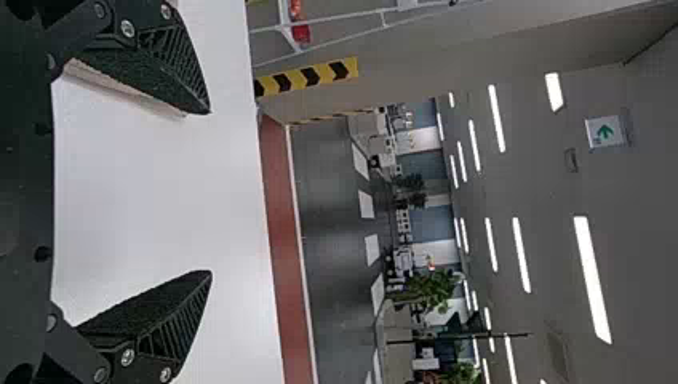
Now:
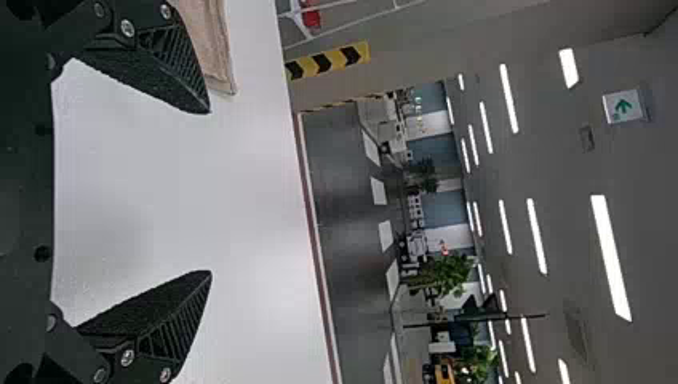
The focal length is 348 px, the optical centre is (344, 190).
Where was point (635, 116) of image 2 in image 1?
[616, 140]
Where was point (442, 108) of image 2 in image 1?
[432, 124]
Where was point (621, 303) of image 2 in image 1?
[601, 324]
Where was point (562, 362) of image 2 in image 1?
[543, 381]
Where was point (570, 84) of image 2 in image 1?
[554, 107]
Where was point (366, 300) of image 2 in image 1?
[350, 314]
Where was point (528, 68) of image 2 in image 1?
[515, 89]
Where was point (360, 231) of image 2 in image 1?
[347, 244]
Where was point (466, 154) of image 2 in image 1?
[454, 170]
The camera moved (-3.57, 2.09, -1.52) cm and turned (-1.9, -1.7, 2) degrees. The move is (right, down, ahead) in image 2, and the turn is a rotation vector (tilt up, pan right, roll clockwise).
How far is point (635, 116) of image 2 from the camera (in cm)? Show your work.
Match in image 1: (616, 140)
Lens distortion: small
With the camera's turn undone = (616, 140) rotated by (1.9, 1.7, -2) degrees = (633, 117)
Disparity in x = 633 − 635 = -2 px, too small to triangulate
Depth by eye ≈ 255.5 cm
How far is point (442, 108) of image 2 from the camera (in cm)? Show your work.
Match in image 1: (432, 124)
Lens distortion: small
With the camera's turn undone = (432, 124) rotated by (1.9, 1.7, -2) degrees = (441, 108)
Disparity in x = 441 − 442 = -1 px, too small to triangulate
Depth by eye ≈ 987.1 cm
